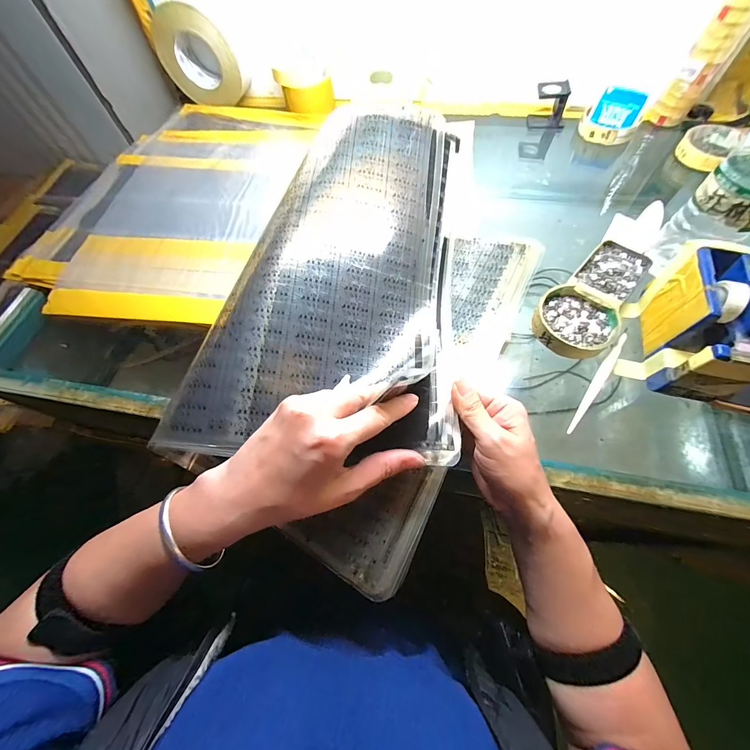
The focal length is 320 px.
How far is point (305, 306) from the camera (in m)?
0.269
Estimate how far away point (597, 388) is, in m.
0.321
